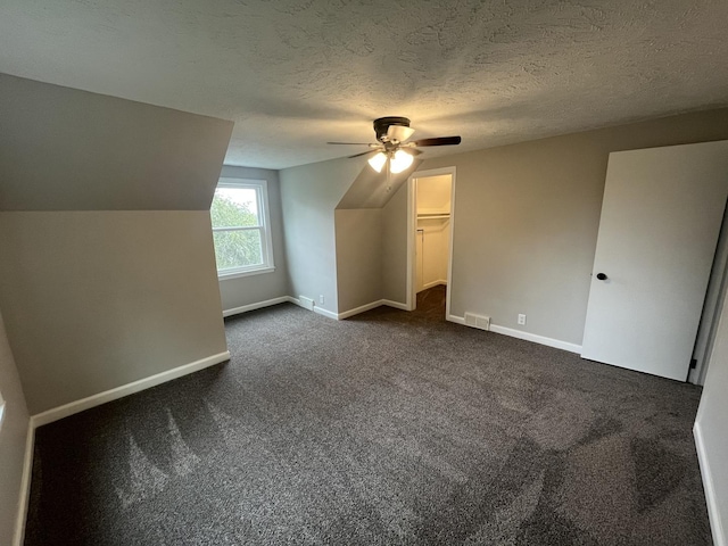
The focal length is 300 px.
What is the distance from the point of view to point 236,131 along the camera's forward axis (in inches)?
99.1

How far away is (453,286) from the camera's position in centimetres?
397

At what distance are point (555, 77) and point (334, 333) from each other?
3163mm

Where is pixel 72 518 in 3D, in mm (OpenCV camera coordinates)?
(-1477, 1241, 1524)

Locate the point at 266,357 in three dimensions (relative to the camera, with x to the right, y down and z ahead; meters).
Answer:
(-1.03, 0.90, 3.19)

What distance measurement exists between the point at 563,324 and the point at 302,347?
284cm

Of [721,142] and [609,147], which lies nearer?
[721,142]

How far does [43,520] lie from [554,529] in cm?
251

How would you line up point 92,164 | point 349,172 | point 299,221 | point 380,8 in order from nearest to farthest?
point 380,8, point 92,164, point 349,172, point 299,221

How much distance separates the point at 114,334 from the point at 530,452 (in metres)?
3.23

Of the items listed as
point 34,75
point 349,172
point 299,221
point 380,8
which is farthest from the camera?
point 299,221

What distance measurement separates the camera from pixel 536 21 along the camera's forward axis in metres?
1.13

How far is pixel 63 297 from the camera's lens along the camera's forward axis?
89.5 inches

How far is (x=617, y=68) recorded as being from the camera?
1515 mm

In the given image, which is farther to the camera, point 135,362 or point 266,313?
point 266,313

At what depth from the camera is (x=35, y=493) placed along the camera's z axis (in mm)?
1656

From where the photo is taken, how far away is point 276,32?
45.9 inches

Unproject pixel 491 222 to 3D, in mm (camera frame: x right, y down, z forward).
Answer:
(1486, -588, 3496)

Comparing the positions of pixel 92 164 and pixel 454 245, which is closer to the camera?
pixel 92 164

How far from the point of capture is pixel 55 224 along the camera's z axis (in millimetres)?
2186

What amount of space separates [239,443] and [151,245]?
1.80 m

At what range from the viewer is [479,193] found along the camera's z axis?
3.53 m

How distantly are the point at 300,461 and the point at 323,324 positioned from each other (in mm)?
2312
